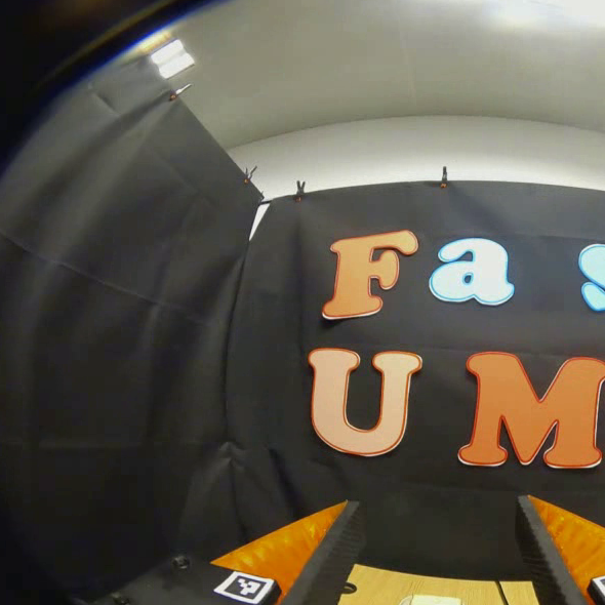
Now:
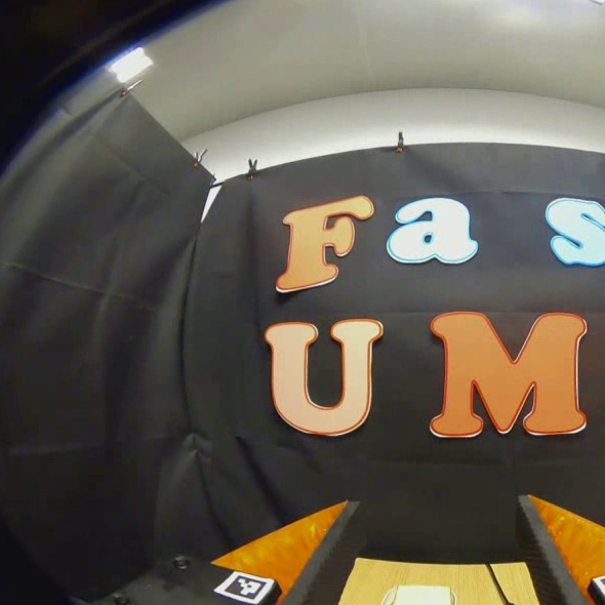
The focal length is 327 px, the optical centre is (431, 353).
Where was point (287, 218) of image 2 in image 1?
[335, 246]
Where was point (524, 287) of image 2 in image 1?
[555, 331]
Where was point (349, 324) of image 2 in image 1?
[390, 356]
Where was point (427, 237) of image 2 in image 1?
[467, 277]
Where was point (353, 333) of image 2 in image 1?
[394, 364]
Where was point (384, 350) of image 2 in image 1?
[421, 382]
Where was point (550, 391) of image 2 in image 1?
[570, 428]
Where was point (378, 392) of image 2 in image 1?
[413, 420]
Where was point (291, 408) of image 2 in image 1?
[328, 428]
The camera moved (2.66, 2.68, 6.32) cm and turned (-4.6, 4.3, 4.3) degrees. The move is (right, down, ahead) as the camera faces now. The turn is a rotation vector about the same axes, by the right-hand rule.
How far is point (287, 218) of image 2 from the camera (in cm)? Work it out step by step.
Match in image 1: (335, 246)
Lens distortion: too large to triangulate
Depth ~ 86.4 cm
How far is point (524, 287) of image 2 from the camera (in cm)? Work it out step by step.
Match in image 1: (555, 331)
Lens distortion: too large to triangulate
Depth ~ 71.8 cm
